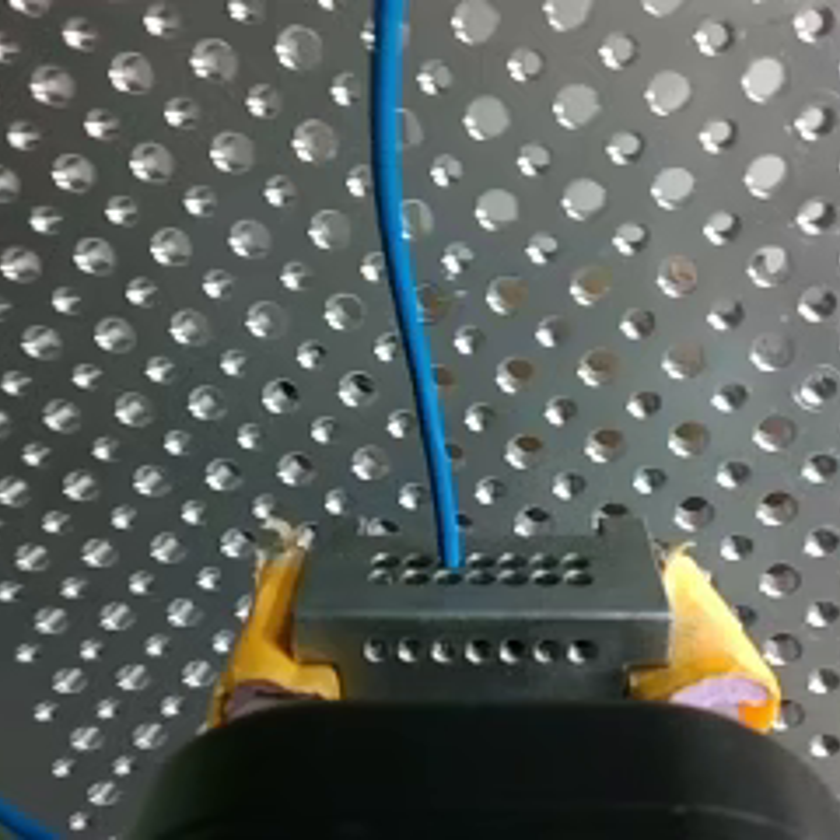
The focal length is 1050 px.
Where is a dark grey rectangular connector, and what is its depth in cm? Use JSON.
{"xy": [526, 624], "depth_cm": 11.3}
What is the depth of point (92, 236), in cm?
25.8
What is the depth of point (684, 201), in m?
0.237
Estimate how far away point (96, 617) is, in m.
0.298
